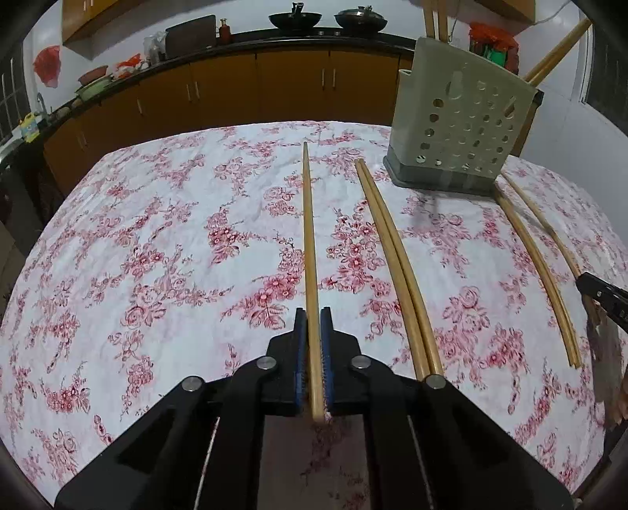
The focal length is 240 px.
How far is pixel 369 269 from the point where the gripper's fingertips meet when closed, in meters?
0.05

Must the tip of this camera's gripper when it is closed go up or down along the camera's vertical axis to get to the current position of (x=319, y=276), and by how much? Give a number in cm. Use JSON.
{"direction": "up", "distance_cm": 2.1}

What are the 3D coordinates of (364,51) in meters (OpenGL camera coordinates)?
(0.264, 1.050, -0.902)

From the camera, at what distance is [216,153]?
25.4cm

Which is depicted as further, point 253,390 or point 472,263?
point 472,263

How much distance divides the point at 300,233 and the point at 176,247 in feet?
0.31

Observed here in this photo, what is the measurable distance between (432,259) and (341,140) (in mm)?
190

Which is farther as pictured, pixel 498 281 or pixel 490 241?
pixel 490 241

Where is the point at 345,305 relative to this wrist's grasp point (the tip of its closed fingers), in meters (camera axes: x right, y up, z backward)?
(0.019, 0.005, -0.006)

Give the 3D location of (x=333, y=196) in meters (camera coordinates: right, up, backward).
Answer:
(0.017, 0.049, -0.200)

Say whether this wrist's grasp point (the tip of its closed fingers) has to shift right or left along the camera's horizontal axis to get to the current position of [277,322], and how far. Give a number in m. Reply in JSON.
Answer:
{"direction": "left", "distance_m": 0.019}

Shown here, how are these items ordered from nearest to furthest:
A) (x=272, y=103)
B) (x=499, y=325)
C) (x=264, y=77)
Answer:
(x=499, y=325) → (x=264, y=77) → (x=272, y=103)

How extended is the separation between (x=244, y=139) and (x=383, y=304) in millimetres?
259

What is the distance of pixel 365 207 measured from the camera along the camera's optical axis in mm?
192

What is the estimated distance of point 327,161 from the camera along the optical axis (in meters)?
0.24

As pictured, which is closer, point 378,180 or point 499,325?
point 499,325

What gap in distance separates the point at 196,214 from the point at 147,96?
4.950ft

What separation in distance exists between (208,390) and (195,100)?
4.944ft

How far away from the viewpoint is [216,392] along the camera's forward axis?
0.06 meters

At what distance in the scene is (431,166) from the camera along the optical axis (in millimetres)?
198

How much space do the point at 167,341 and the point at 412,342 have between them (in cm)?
14.1

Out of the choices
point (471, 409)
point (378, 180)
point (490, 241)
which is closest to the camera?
point (471, 409)

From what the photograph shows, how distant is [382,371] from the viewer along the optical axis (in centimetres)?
6.9

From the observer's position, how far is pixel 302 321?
108 millimetres

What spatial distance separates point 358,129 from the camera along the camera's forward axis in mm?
300

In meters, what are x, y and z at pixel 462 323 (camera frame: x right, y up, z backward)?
(0.093, -0.043, -0.127)

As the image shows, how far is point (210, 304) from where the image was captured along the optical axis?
0.14 meters
